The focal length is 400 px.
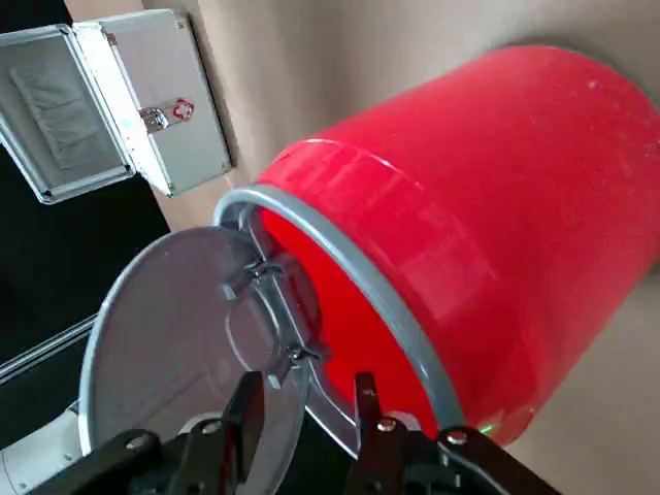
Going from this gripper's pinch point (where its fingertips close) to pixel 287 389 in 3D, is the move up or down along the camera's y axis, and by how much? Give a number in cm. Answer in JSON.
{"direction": "down", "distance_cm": 2.9}

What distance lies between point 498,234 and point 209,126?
0.580 m

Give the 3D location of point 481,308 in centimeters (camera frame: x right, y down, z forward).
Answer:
(5.0, 2.0, 13.2)

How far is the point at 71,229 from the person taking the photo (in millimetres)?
1200

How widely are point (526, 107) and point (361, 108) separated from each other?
0.755 feet

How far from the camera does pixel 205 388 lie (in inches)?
7.28

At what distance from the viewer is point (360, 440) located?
0.113 metres

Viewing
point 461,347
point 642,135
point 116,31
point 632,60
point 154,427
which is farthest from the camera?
point 116,31

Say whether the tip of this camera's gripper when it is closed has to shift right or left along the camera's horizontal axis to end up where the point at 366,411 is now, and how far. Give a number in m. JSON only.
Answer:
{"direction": "right", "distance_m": 0.019}

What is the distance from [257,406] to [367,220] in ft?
0.245

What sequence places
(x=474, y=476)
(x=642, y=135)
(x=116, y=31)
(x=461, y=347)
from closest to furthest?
1. (x=474, y=476)
2. (x=461, y=347)
3. (x=642, y=135)
4. (x=116, y=31)

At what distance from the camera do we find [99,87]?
0.655 metres

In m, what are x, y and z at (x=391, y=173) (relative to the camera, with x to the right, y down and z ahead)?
(0.022, -0.028, 0.146)

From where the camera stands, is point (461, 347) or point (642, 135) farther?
point (642, 135)

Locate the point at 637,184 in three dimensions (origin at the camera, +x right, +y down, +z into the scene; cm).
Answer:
(13.9, -3.0, 17.9)

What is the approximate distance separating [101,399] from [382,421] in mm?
96

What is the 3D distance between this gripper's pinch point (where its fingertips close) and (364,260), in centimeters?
6.1

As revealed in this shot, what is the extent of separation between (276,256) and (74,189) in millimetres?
669

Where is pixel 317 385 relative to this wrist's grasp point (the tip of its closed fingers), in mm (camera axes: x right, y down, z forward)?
(0, 31, 97)

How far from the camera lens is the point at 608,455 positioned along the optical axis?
1.186 ft

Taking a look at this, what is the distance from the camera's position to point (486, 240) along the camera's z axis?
0.450ft

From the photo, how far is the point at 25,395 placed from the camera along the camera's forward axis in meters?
1.197

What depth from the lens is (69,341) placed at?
1.303 m

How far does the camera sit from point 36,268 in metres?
1.180

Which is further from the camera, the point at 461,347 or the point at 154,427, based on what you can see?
the point at 154,427

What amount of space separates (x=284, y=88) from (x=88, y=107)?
43.1 centimetres

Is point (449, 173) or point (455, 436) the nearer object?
point (455, 436)
